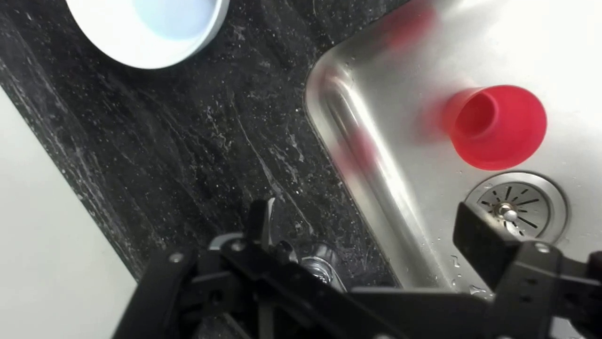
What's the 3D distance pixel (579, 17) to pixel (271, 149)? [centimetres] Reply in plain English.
The real-world distance between pixel (579, 17) and pixel (271, 149) is approximately 33.0 cm.
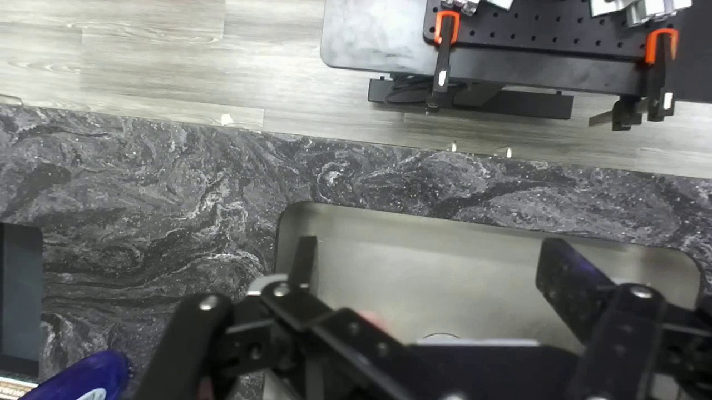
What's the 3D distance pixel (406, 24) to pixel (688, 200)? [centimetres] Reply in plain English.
The real-world distance between pixel (406, 24) and pixel (688, 200) is approximately 40.1 cm.
